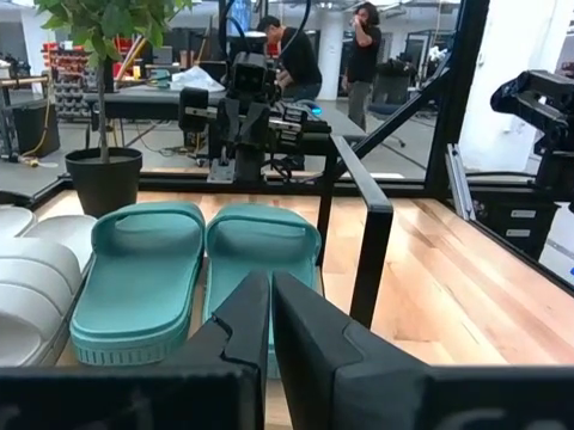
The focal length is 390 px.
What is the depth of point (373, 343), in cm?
6.5
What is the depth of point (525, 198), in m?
0.71
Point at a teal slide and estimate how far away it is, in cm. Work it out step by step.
Position in the image: (261, 237)
Endpoints: (209, 261), (315, 266)
Span in pixels = √((315 − 209)² + (266 − 261)²) = 106 px
Physical span ≈ 8.8 cm
Distance from the camera = focal length × physical span / span in pixels = 390 × 8.8 / 106 = 32.4 cm
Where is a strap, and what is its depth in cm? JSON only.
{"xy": [8, 303], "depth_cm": 26.3}
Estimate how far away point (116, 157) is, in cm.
61.7
